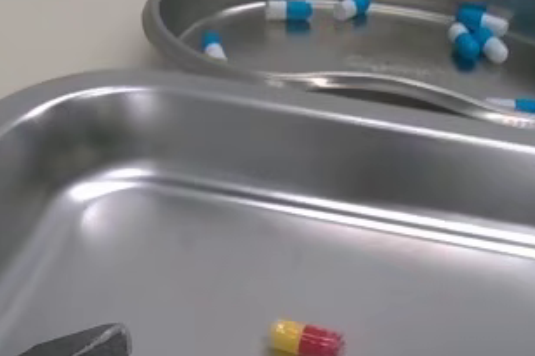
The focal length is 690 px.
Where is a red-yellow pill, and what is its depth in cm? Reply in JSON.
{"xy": [315, 344], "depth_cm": 16.3}
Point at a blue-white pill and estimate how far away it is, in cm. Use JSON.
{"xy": [280, 9], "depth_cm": 27.3}
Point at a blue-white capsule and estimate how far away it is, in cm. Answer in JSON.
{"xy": [353, 6], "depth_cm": 27.9}
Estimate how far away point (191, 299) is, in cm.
17.7
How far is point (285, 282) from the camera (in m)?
0.183
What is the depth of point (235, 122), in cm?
19.9
